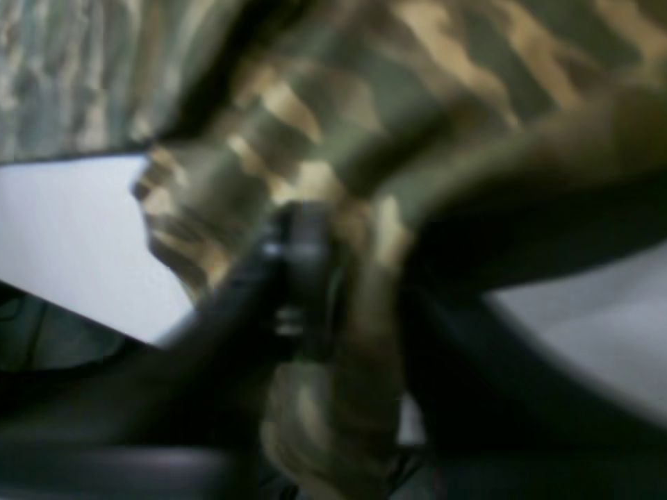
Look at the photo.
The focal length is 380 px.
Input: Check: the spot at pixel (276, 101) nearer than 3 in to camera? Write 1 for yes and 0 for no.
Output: 0
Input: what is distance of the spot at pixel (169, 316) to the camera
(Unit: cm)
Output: It's about 18.5 cm away.
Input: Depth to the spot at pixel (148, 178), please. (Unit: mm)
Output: It's about 188 mm away.
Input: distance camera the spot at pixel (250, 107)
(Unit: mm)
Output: Around 147 mm.
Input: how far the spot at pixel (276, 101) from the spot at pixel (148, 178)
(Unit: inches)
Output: Estimated: 3.5 in.
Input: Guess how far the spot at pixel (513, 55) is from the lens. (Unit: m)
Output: Depth: 0.096 m.
